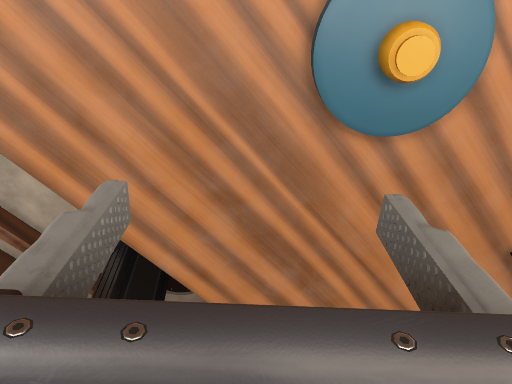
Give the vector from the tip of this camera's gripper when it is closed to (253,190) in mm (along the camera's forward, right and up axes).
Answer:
(293, -3, 9)

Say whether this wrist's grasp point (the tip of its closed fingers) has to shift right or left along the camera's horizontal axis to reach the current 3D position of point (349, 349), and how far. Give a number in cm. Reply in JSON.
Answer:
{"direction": "right", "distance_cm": 1.7}

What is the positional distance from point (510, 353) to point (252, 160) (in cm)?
37.7

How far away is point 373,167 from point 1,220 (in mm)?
1363

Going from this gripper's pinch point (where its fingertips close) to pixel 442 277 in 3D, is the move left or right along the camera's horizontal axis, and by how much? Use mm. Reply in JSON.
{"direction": "right", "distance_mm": 57}

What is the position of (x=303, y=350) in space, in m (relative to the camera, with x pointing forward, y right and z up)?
(0.066, 0.009, -0.028)

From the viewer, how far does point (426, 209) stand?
486 mm

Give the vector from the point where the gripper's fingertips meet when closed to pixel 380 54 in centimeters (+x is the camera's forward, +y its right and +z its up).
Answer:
(19.1, 12.0, 13.9)

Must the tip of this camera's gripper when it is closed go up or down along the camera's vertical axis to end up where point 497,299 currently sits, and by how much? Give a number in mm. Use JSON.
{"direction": "down", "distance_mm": 23}

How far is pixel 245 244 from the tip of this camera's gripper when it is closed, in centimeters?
34.3

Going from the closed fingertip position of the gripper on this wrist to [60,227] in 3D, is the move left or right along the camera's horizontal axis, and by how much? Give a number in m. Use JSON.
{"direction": "left", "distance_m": 0.064}

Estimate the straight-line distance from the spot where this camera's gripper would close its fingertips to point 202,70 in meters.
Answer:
0.259

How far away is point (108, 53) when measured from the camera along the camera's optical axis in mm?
367

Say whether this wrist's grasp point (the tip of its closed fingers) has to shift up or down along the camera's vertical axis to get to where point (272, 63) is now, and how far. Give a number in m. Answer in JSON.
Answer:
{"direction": "up", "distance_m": 0.139}

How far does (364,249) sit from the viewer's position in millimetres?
516

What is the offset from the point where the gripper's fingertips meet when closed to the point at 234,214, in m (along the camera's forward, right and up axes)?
(0.310, -0.028, -0.022)

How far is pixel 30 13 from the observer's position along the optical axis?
0.345m

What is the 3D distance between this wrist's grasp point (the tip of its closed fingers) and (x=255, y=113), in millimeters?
260

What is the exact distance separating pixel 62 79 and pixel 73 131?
0.057m

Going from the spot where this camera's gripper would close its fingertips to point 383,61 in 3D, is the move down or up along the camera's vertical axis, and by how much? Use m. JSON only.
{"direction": "up", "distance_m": 0.131}
